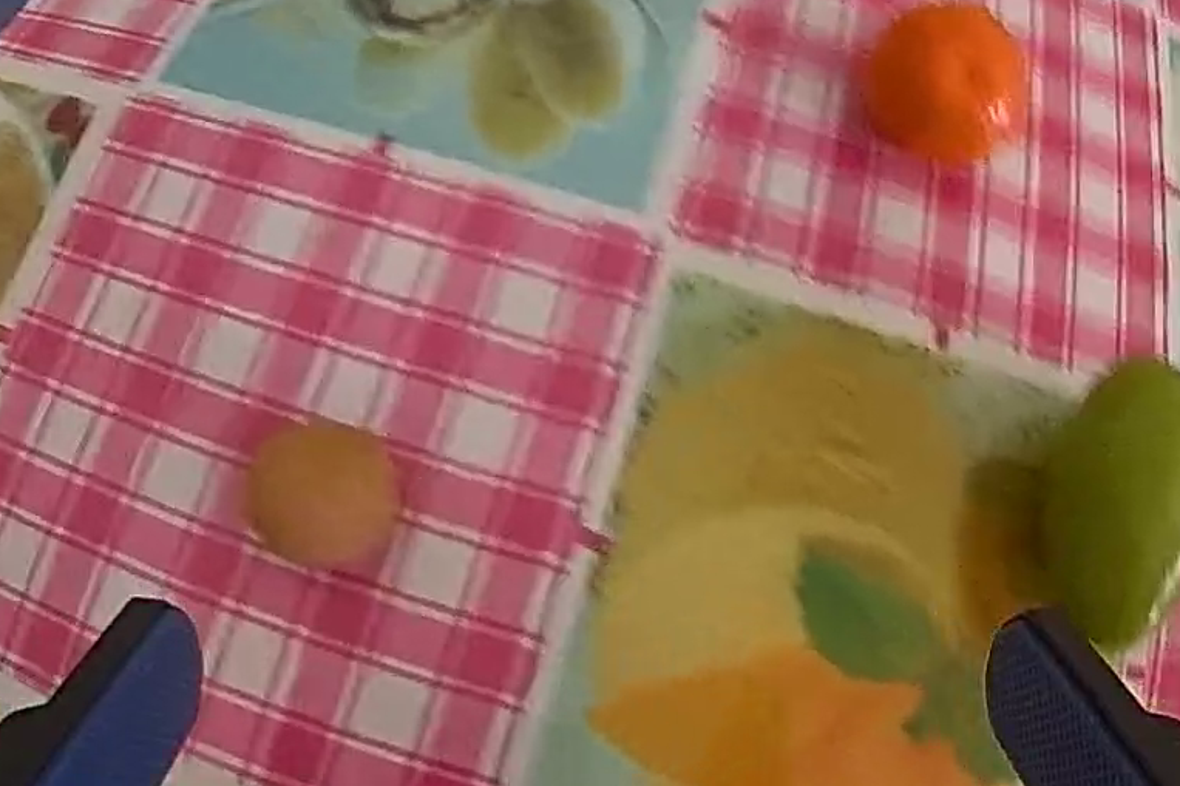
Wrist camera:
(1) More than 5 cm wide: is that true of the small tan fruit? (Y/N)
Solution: N
